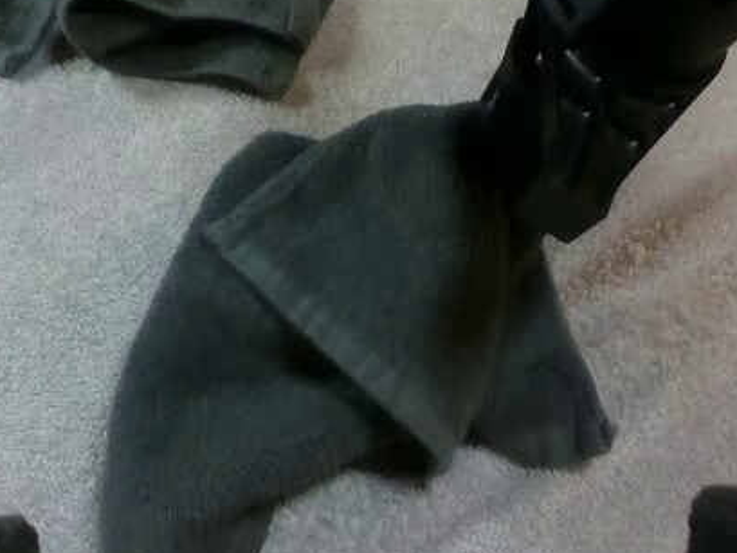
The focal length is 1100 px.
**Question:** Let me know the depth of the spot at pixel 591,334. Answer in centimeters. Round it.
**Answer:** 47

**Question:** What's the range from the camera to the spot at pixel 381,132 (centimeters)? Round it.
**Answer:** 38

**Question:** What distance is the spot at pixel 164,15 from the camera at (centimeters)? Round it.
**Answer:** 51

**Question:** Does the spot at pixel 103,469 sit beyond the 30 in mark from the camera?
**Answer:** No.

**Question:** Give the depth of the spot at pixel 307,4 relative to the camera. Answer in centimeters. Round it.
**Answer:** 55

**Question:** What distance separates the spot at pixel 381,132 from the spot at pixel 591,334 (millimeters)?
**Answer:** 147

